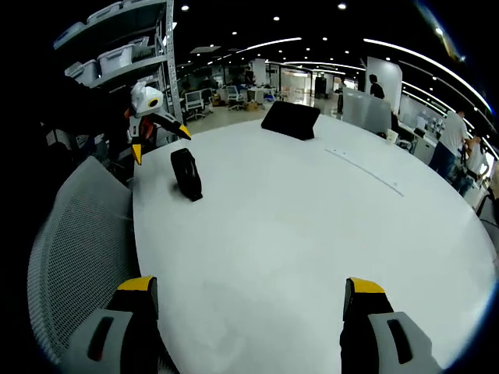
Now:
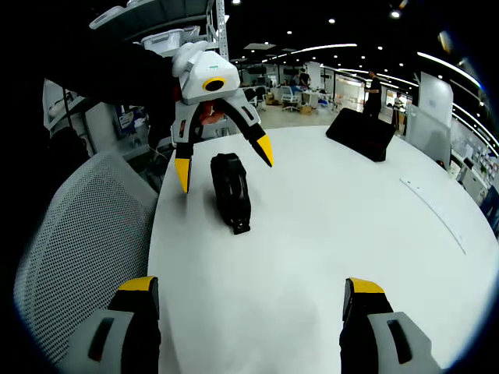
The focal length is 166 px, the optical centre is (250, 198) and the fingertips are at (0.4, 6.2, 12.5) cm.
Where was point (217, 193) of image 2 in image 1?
[178, 177]
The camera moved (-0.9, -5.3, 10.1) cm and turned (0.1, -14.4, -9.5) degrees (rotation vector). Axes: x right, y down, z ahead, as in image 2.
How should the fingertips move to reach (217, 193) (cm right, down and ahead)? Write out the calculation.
Same point in image 1: (178, 177)
Lens distortion: too large to triangulate
Estimated depth ≈ 23.3 cm
Right of the camera = (x - centre x) · depth / focal length = (217 - 250) · 23.3 / 166 = -4.6 cm
Down from the camera = (y - centre y) · depth / focal length = (193 - 198) · 23.3 / 166 = -0.7 cm
Offset = (right, down, depth) - fingertips = (-4.6, -0.7, 23.3) - (0.4, 6.2, 12.5) = (-5.0, -6.9, 10.8) cm
Would the fingertips close on that exact spot? no
